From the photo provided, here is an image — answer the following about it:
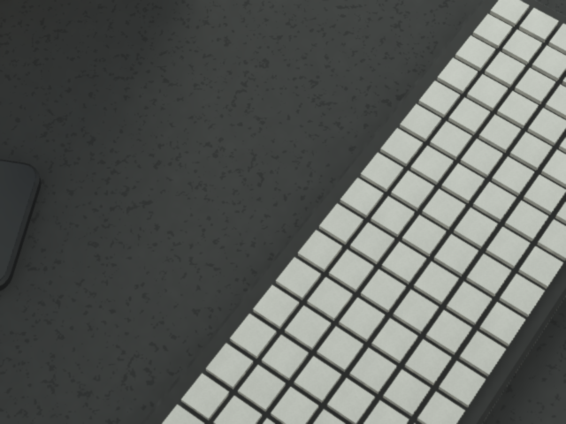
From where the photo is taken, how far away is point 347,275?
57.2 centimetres

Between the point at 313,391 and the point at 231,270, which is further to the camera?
the point at 231,270

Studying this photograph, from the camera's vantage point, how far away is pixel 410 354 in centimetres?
55.5

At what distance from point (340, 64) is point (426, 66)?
4.9 cm

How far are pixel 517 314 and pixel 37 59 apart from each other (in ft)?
0.995

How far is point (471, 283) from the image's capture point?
22.59 inches

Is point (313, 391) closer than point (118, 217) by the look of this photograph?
Yes

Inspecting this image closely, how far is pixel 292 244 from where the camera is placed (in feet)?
1.915

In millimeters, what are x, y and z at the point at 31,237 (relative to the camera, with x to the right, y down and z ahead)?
(-131, 13, 600)

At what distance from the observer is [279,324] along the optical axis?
559 millimetres

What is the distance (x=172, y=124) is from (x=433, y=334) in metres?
0.189

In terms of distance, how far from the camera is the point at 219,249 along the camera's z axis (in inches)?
23.53

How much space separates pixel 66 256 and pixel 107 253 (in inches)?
0.82

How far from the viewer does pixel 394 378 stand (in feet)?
1.802

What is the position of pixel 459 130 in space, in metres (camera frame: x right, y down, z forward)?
(0.094, -0.044, 0.614)

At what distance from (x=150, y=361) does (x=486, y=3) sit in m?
0.281

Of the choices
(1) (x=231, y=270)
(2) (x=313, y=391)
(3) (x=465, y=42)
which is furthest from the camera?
(3) (x=465, y=42)

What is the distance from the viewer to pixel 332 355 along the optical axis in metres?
0.552

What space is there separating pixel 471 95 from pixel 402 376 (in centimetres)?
16.8

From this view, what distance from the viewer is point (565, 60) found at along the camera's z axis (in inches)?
25.09

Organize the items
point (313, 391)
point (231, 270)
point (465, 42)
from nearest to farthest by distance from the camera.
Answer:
point (313, 391), point (231, 270), point (465, 42)

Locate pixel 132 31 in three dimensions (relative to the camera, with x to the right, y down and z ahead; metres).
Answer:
(-0.087, -0.104, 0.665)

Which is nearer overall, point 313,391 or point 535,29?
point 313,391
